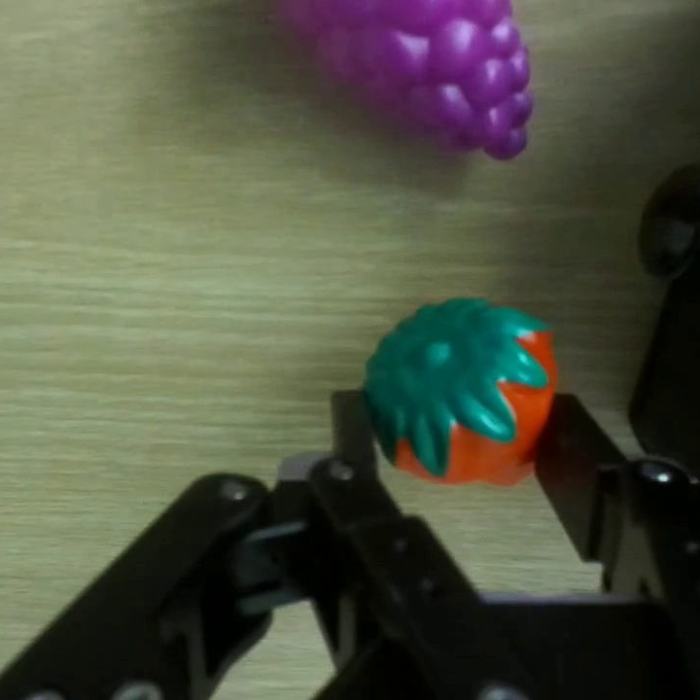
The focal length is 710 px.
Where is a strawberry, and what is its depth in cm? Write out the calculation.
Pixel: (462, 392)
Edge pixels: (367, 365), (548, 415)
Span in the image = √((548 − 367)² + (415 − 365)²) = 188 px
Real span ≈ 4.2 cm
Depth = focal length × real span / span in the image = 710 × 4.2 / 188 = 15.9 cm
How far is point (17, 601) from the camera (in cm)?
26.0
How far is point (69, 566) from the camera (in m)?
0.252
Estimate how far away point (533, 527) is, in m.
0.229
